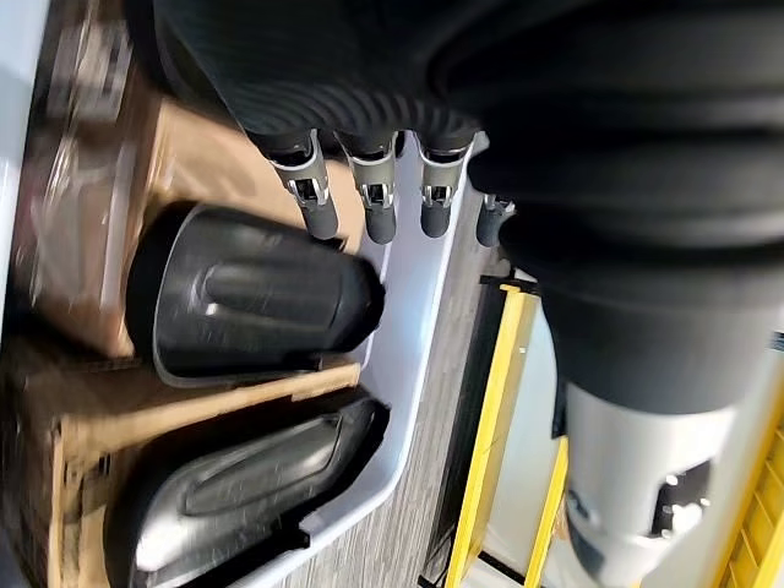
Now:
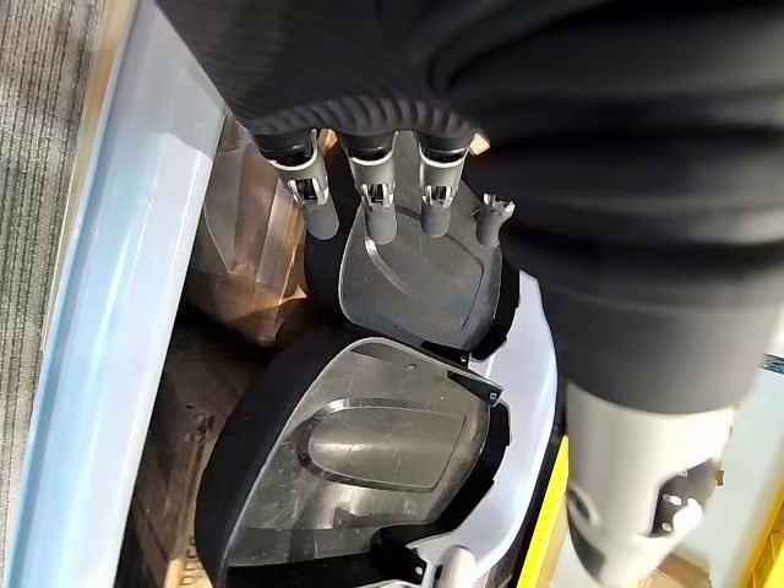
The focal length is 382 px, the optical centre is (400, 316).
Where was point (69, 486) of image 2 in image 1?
out of view
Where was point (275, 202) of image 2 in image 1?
[108, 236]
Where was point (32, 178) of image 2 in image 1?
out of view
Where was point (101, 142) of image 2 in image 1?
out of view
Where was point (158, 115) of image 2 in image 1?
out of view
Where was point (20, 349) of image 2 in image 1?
out of view
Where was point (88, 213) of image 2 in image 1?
out of view
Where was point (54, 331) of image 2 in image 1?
out of view
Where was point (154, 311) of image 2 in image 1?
out of view
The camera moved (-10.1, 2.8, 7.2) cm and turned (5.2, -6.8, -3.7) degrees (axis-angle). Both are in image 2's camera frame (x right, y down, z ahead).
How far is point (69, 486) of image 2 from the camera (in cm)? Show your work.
Match in image 1: out of view, so can't triangulate
Depth ≈ 14.0 cm
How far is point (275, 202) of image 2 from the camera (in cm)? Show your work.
Match in image 1: (108, 236)
Lens distortion: small
With the camera's turn undone = (108, 236) rotated by (-5.2, 6.8, 3.7) degrees = (182, 261)
Parallax in x = 182 - 275 = -93 px
Pixels from centre = 182 - 400 = -218 px
Depth = (focal length × move right - pixels from centre × move ahead) / parallax = (382 × (-10.1) - (-218) × 7.2) / (-93) = (-3858.2 - (-1569.6)) / (-93) = -2288.6 / (-93) = 24.6 cm
